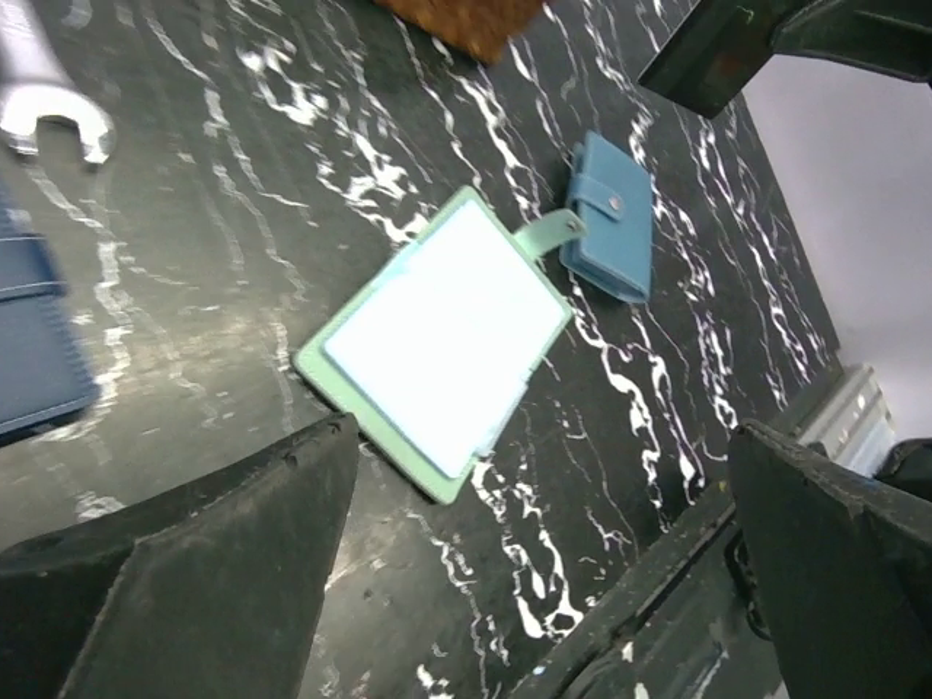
end effector approach offset of the navy wallet at 606,255: 23.8 cm.
L/R of the navy wallet at 606,255 w.r.t. gripper: Right.
